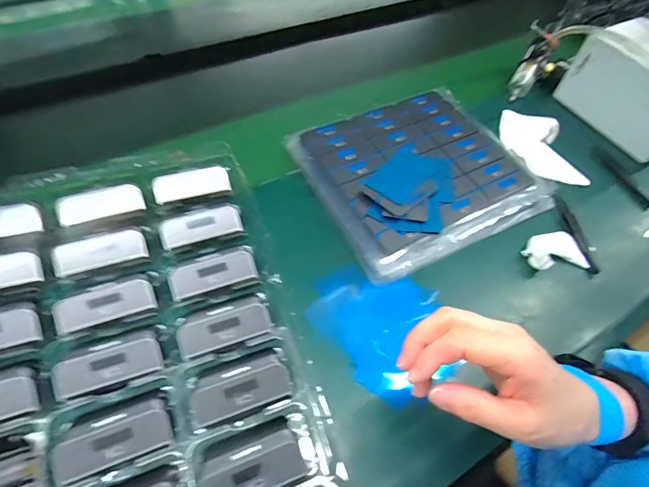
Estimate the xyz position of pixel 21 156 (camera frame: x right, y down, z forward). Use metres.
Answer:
(-0.773, -0.223, 1.037)

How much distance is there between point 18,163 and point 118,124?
10.32 inches

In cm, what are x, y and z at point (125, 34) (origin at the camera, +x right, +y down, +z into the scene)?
(-69.5, -73.4, 139.2)

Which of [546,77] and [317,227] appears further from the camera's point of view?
[546,77]

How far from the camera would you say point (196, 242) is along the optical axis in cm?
39.6

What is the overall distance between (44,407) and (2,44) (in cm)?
139.9

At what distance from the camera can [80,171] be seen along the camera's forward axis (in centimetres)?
43.3

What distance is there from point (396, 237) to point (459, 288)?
8.4 centimetres

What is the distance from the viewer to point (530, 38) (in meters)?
0.613

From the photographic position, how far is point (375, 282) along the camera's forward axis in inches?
15.05

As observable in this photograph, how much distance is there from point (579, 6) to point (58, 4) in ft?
4.758

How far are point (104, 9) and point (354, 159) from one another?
51.42 inches

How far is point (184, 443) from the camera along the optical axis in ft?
0.959

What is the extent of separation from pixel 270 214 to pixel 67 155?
963 millimetres

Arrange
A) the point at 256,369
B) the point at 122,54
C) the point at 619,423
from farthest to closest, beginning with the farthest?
the point at 122,54 → the point at 256,369 → the point at 619,423

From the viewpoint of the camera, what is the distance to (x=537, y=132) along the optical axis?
0.525m

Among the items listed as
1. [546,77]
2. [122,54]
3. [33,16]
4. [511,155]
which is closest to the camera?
[511,155]

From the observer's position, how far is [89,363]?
0.318 m

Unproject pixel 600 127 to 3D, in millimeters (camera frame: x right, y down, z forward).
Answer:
(434, -182, 567)

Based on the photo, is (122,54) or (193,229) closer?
(193,229)

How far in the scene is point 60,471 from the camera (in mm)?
285

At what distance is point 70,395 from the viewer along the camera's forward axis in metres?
0.313

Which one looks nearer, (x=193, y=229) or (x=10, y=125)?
(x=193, y=229)
